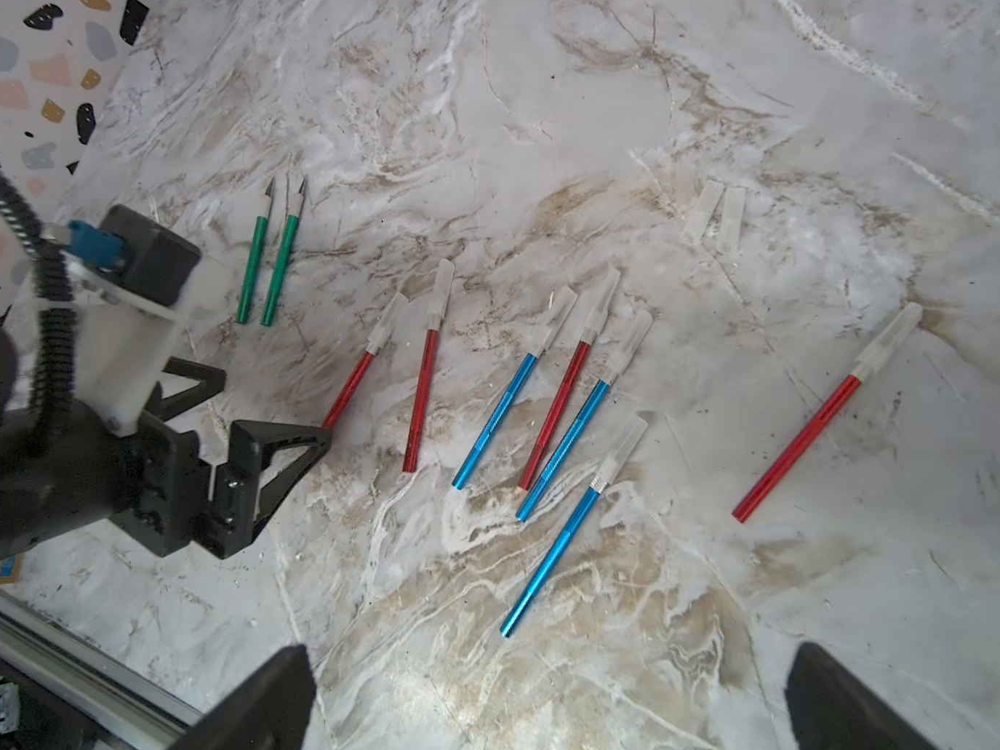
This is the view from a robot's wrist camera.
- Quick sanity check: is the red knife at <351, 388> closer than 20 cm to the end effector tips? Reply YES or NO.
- NO
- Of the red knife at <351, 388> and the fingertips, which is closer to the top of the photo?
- the red knife at <351, 388>
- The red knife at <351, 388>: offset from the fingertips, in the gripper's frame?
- left 14.9 cm, then down 6.9 cm, then forward 25.9 cm
